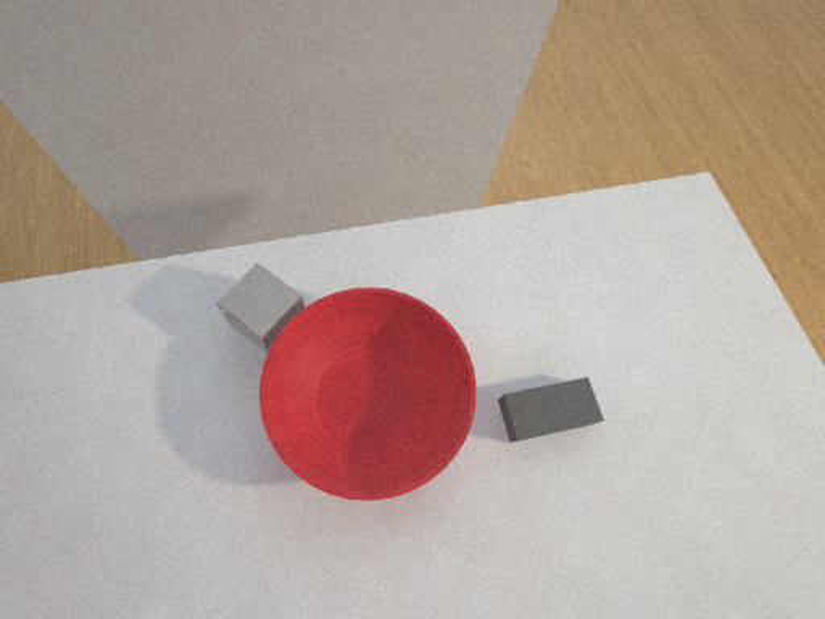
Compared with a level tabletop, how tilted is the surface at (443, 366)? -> 52°
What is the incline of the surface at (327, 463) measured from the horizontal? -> 49°
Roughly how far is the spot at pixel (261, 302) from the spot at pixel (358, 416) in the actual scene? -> 97 millimetres
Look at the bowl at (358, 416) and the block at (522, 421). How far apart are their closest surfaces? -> 30 millimetres
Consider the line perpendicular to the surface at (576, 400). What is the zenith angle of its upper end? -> 0°
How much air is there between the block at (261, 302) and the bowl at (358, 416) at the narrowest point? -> 7 millimetres
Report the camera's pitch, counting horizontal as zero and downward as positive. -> 66°
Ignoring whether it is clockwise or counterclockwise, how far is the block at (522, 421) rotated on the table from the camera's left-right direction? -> 13°
